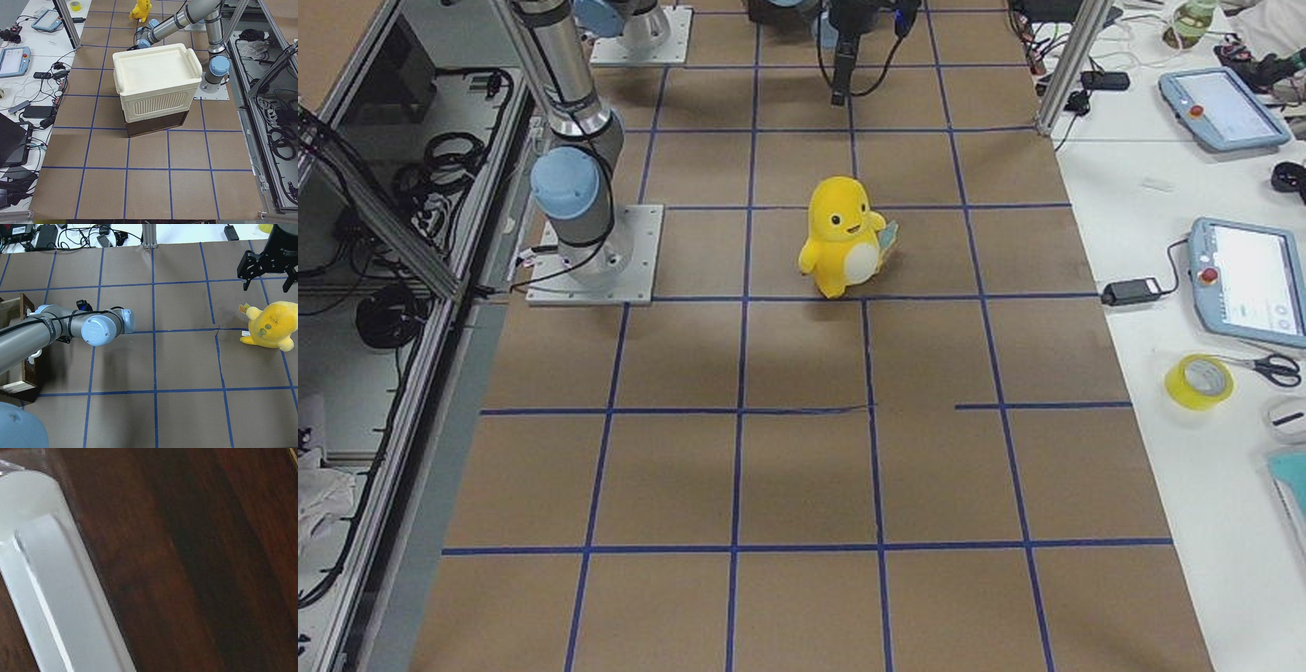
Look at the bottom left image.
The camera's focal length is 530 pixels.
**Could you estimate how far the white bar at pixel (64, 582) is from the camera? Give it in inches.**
Approximately 6 inches

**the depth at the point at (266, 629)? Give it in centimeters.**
Approximately 27 centimeters

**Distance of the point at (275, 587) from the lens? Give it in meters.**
Approximately 0.27 meters

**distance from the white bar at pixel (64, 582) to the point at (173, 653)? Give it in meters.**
Approximately 0.06 meters

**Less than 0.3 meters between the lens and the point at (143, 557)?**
Yes

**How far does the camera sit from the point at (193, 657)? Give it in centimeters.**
Approximately 19 centimeters

